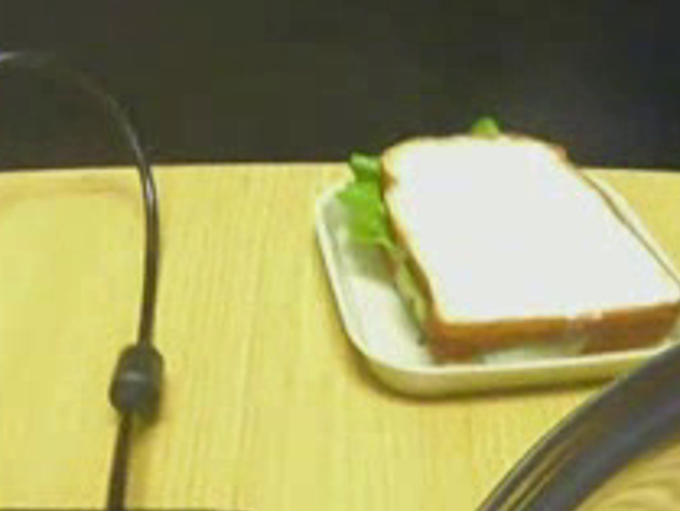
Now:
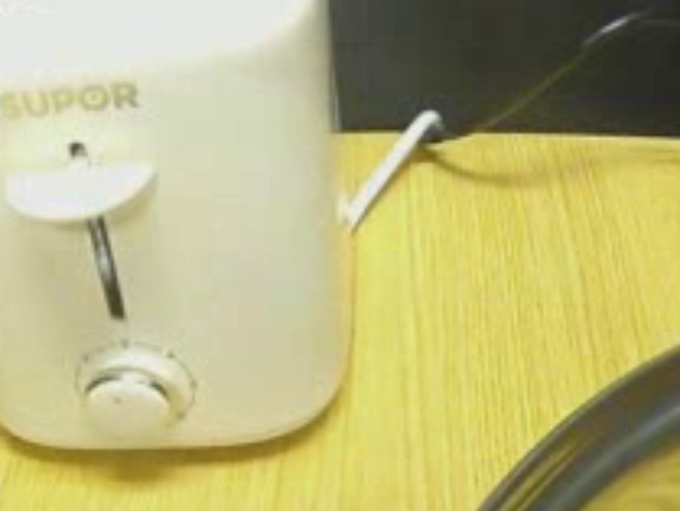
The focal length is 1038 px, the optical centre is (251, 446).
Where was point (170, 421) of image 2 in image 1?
out of view
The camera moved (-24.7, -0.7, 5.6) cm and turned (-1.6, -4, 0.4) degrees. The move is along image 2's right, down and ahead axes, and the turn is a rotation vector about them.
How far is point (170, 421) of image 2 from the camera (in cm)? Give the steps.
Same point in image 1: out of view, so can't triangulate
Depth ~ 30.9 cm
